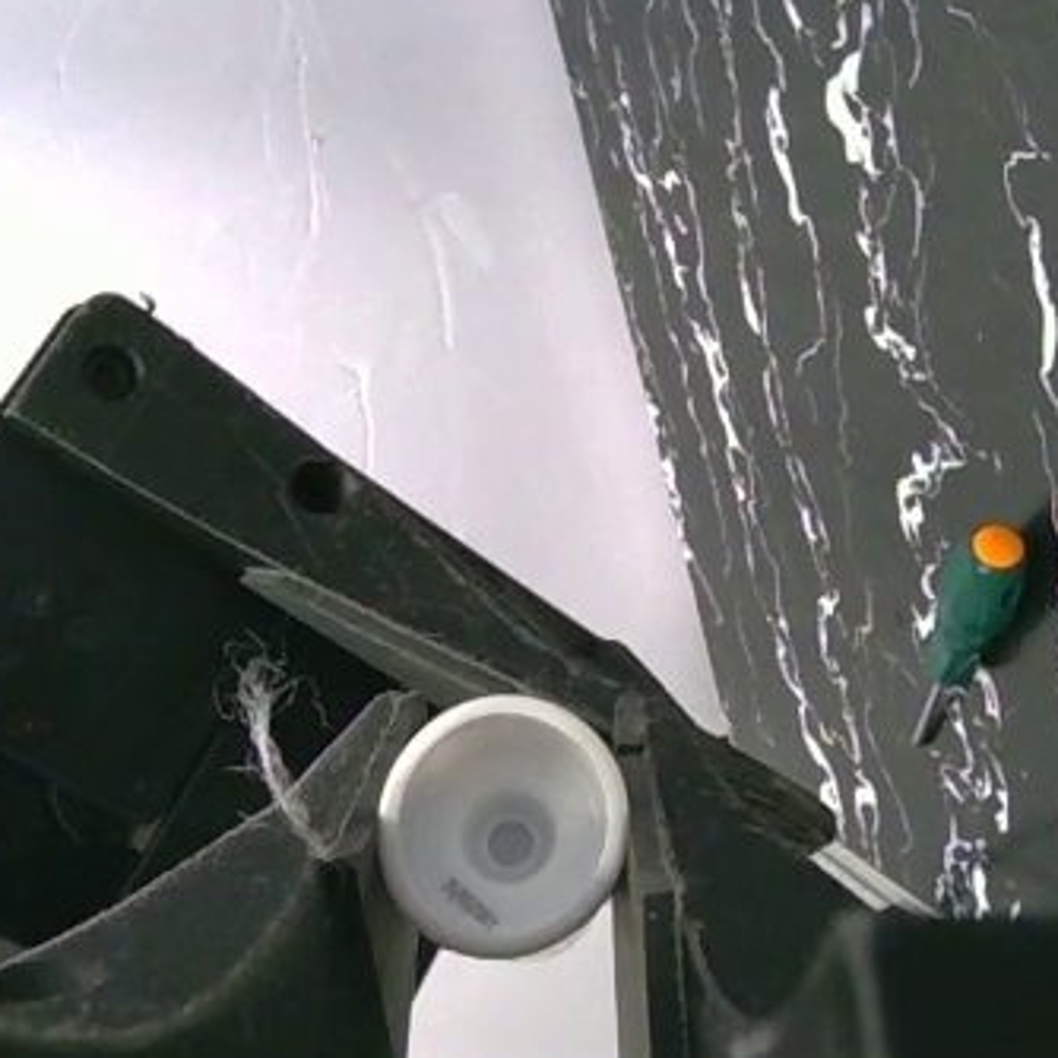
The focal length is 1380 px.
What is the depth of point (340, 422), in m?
0.748
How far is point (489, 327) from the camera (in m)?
0.767
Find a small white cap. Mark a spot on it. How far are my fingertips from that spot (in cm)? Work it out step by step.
Where the fingertips would meet: at (518, 722), depth ≈ 14.9 cm
Small white cap: at (502, 815), depth ≈ 11.4 cm
Forward = object depth − fingertip depth = 11.4 − 14.9 = -3.5 cm
Right of the fingertips ≈ 0.0 cm
Down from the fingertips ≈ 0.4 cm
Total distance = √(forward² + right² + down²) = √((-3.5)² + 0.0² + 0.4²) = 3.5 cm
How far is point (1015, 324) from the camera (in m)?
0.436
